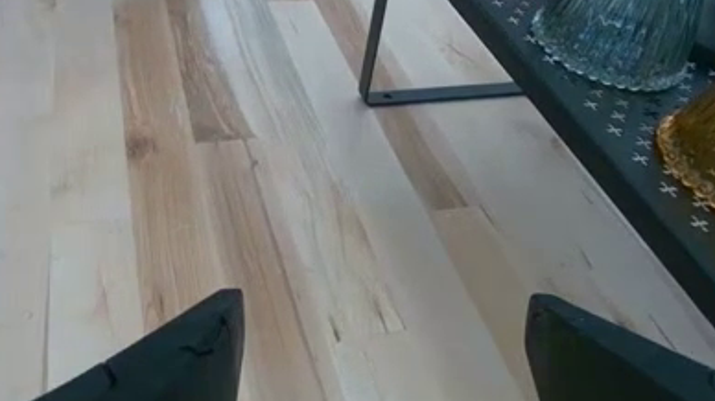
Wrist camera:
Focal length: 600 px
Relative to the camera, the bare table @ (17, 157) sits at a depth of 14 in.
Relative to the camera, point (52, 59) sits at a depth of 17 in.
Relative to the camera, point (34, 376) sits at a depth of 10 in.
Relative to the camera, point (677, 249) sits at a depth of 8 in.
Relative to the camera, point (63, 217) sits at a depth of 13 in.
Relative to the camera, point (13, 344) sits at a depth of 11 in.
